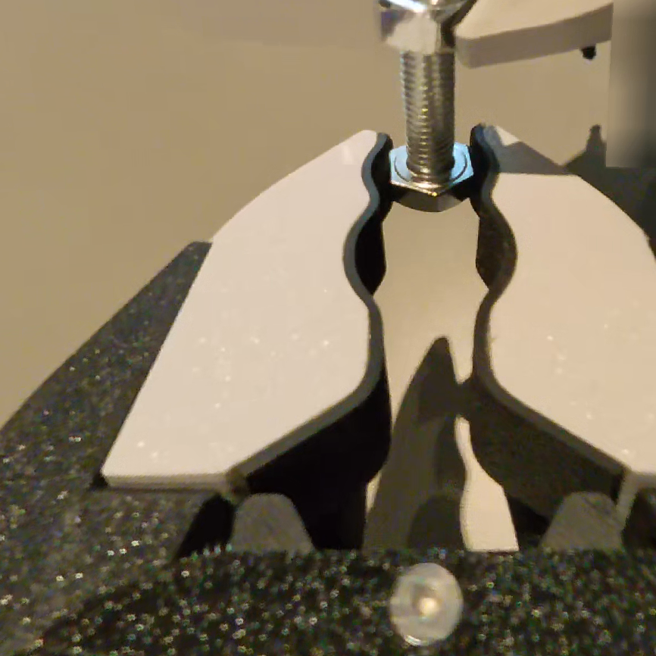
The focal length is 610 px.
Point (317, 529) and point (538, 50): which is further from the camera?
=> point (317, 529)
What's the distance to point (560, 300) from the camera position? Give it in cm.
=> 8.3 cm
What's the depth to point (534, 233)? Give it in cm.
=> 9.2 cm
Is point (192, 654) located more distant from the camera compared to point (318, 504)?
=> nope
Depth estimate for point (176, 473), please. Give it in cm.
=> 7.2 cm
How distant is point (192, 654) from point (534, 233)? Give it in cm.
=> 6.8 cm
